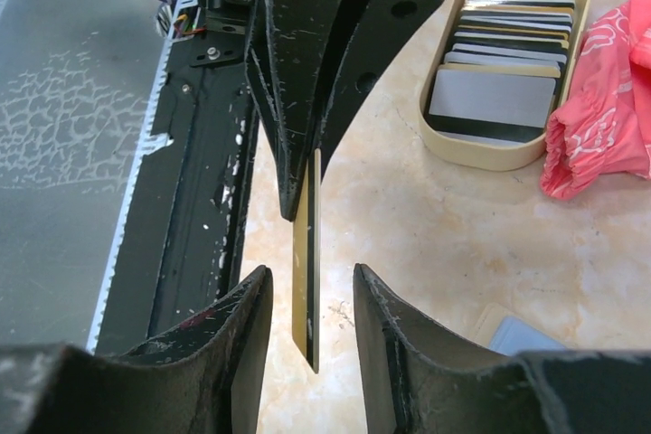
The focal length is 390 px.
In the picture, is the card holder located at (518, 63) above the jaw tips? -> yes
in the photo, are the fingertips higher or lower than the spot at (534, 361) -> higher
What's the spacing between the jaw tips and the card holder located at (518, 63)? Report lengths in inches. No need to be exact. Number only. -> 10
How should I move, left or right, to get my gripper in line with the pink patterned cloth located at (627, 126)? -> right
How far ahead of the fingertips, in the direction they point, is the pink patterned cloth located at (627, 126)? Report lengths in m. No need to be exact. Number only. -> 0.12
